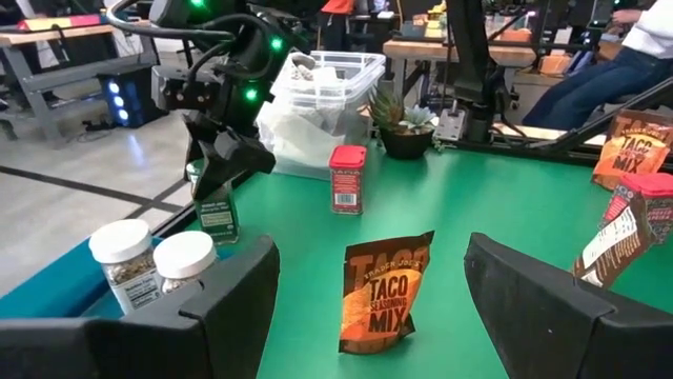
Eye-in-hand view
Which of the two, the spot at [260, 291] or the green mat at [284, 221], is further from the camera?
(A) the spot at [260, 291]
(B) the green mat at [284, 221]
B
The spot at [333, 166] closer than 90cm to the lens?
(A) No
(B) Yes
B
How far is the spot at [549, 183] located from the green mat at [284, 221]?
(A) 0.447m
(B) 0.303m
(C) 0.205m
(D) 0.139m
A
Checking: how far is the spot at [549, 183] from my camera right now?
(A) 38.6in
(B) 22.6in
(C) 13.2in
B
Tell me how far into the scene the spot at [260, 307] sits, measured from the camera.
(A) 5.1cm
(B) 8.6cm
B
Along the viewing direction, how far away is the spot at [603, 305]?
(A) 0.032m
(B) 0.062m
B
